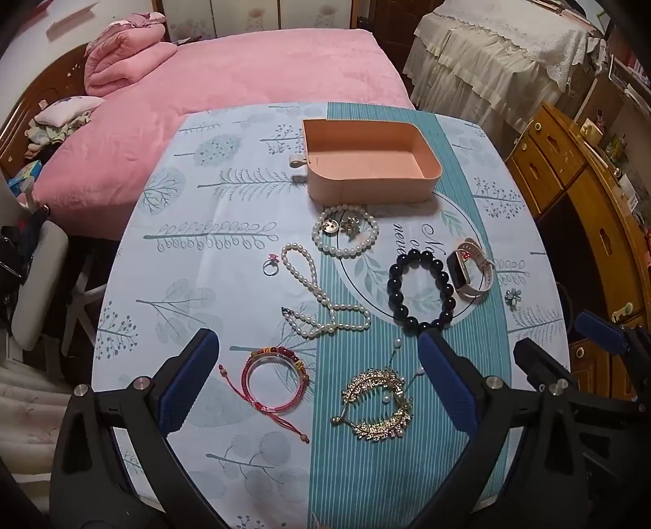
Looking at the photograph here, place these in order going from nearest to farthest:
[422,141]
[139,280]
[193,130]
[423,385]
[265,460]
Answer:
[265,460]
[423,385]
[139,280]
[422,141]
[193,130]

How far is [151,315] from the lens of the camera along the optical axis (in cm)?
23.6

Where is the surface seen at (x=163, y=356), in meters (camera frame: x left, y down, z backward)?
(0.168, 0.108, -0.217)

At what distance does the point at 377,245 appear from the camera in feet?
0.932

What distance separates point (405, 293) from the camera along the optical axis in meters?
0.257

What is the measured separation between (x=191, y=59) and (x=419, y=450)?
1866 millimetres

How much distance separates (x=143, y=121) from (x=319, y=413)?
3.415 feet

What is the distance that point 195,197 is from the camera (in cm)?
31.5

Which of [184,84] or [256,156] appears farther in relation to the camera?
[184,84]

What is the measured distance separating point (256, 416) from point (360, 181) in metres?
0.268

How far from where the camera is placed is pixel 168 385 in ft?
0.213

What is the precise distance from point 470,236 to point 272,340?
0.922ft

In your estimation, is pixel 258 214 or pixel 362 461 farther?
pixel 258 214

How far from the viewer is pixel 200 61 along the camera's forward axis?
97.2cm

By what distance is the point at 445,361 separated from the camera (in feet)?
0.269

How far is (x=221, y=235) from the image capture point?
286 mm

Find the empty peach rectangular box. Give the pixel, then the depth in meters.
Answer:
(368, 160), 0.349 meters

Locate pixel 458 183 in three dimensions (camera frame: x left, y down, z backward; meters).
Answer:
(-0.221, -0.116, -0.341)
